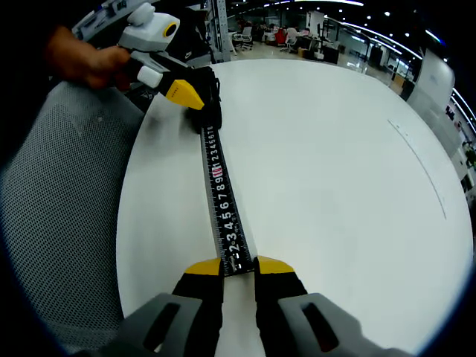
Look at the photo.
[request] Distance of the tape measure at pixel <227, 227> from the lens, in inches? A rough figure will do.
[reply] 5 inches.
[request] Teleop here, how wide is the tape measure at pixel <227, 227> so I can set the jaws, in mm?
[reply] 25 millimeters.
